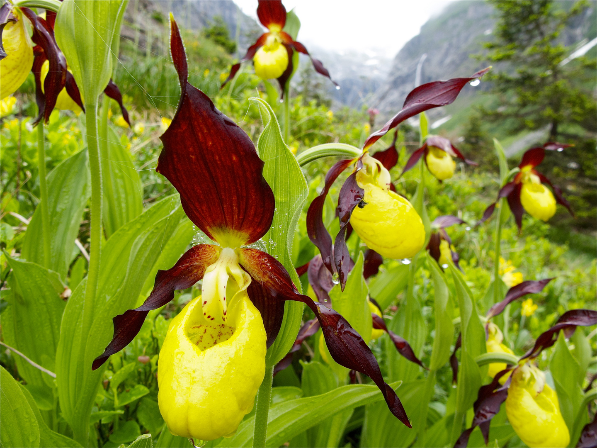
In the real world, the longest dimension of the maroon sepal at (213, 164) is about 5 cm.
Tip to tip, the yellow pouch with veins at (386, 215) measures about 4 cm.
In camera coordinates, the green pleated leaf at (282, 216) has a depth of 9 cm.
From the image, the width of the yellow pouch with veins at (386, 215) is estimated at 2 cm.
Measured from the camera, the closer of the maroon sepal at (213, 164) and the yellow pouch with veins at (386, 215) is the maroon sepal.
